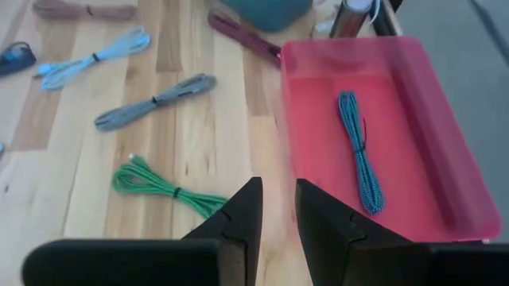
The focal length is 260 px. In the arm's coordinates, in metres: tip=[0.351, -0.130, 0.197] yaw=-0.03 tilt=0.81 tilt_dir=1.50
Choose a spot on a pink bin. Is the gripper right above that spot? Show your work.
Pink bin: at (445, 135)
Spot straight below the gripper: (256, 239)
Gap right in the picture ≈ 0.217 m
Gap up in the picture ≈ 0.110 m
Picture right, in the arm's axes = (cos(yaw), sin(yaw)) = (cos(-0.03), sin(-0.03)) = (1.000, -0.030)
Picture up, in the arm's axes = (-sin(yaw), cos(yaw)) = (0.030, 1.000)
Move = gap right × picture right + gap up × picture up = 0.217 × (1.000, -0.030) + 0.110 × (0.030, 1.000) = (0.220, 0.103) m
Goal = tip + move = (0.351, -0.130) + (0.220, 0.103) = (0.571, -0.027) m
Length of the move = √(0.220² + 0.103²) = 0.243 m
Lined up (within 0.02 m)? 0.243 ≥ 0.02, so no
